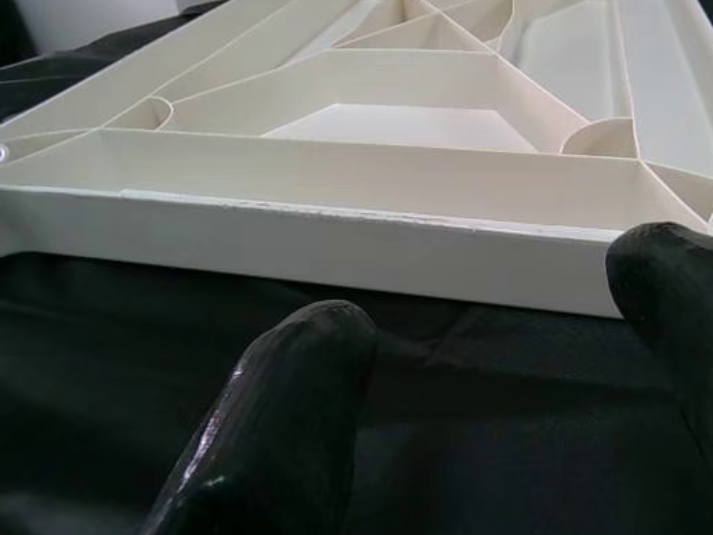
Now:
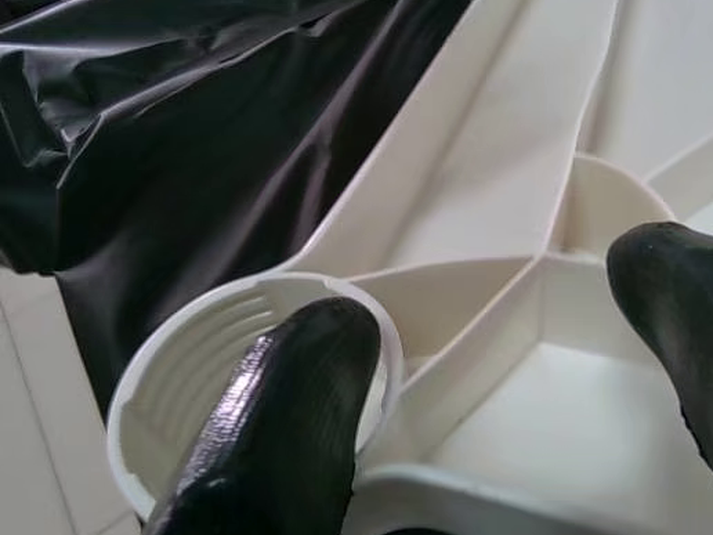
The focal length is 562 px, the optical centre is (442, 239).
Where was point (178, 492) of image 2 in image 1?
on the gripper
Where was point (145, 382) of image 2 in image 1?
out of view
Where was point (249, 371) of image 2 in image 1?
on the gripper
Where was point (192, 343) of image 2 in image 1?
out of view
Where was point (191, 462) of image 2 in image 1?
on the gripper
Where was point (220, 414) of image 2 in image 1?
on the gripper
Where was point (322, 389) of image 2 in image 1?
on the gripper
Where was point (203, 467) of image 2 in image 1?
on the gripper
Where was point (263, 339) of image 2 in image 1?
on the gripper
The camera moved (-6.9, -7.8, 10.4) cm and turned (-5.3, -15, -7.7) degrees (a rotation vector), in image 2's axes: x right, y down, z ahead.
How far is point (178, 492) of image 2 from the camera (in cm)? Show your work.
Same point in image 1: it moves with the camera, so can't triangulate
Depth by eye ≈ 5.9 cm
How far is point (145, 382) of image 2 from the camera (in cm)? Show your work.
Same point in image 1: out of view, so can't triangulate
Depth by eye ≈ 9.6 cm
